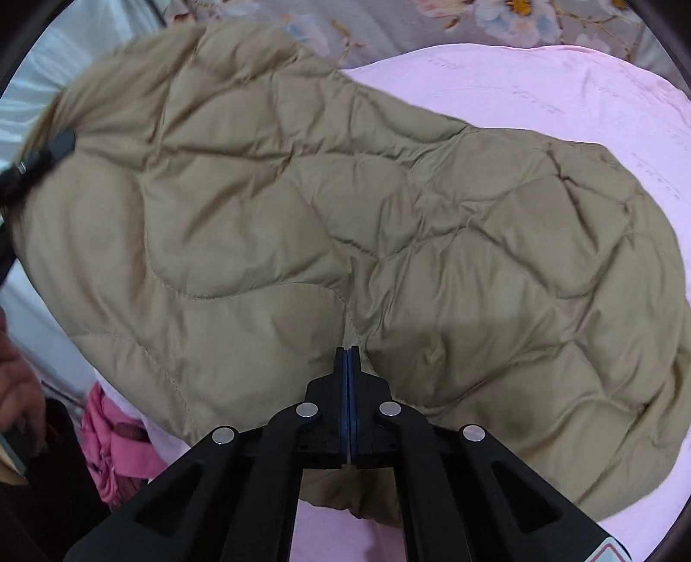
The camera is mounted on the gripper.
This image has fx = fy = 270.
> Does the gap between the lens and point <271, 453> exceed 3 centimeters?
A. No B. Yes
B
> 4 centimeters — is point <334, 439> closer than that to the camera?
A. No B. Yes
A
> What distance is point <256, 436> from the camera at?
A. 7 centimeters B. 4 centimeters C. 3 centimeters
A
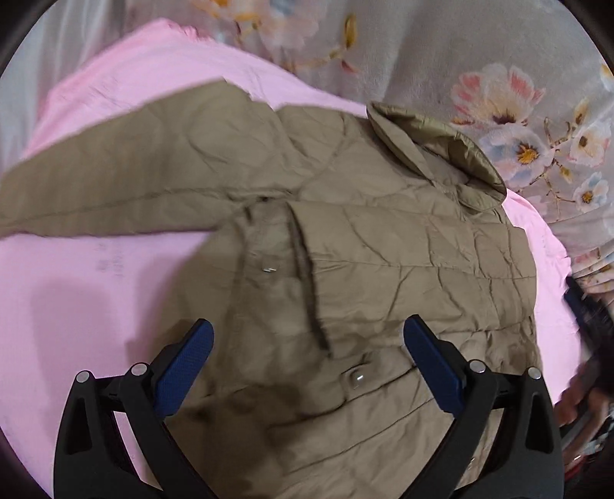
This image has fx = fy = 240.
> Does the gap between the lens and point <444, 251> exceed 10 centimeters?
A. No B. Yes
B
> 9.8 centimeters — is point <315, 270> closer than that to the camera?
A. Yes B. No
B
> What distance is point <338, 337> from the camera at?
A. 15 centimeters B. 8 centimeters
A
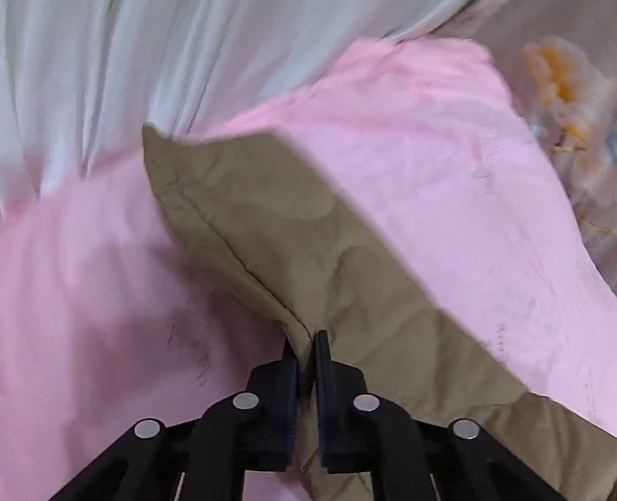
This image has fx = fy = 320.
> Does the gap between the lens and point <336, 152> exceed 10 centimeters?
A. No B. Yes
B
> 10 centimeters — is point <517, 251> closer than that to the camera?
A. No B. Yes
A
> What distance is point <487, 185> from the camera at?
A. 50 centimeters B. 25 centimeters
B
